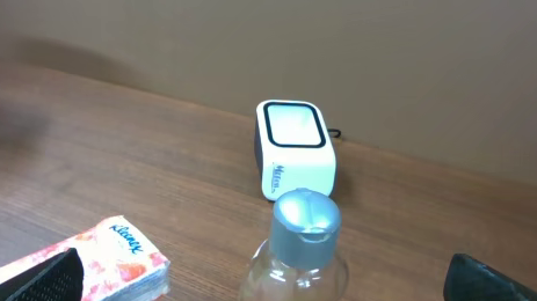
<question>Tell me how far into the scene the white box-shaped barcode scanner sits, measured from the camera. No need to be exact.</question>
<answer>18 inches</answer>
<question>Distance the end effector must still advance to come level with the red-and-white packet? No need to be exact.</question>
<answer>3 inches</answer>
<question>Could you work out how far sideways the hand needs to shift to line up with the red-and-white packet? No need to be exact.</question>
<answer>left: 3 inches</answer>
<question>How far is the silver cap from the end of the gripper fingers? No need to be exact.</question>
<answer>3 inches</answer>
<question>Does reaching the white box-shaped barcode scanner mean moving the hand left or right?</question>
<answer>right</answer>
